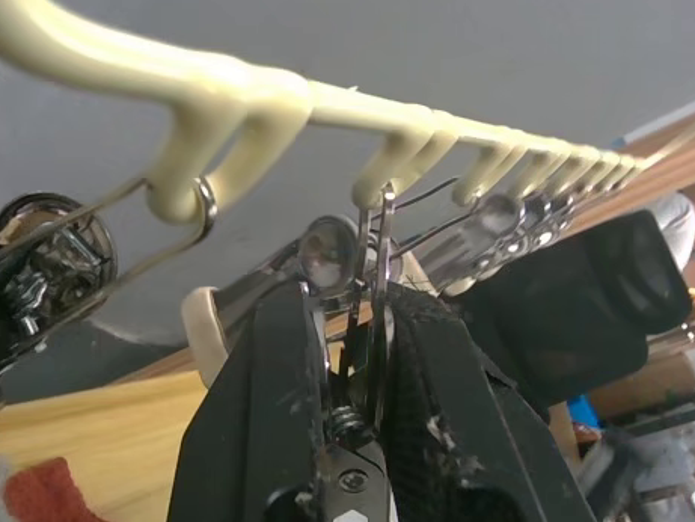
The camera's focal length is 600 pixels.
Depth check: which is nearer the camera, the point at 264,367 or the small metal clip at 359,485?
The point at 264,367.

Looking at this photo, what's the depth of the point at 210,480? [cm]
6.3 cm.

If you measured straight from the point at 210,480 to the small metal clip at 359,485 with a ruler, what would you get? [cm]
4.2 cm.

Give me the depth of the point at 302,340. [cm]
7.7 cm.

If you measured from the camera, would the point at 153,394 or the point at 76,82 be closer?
The point at 76,82.

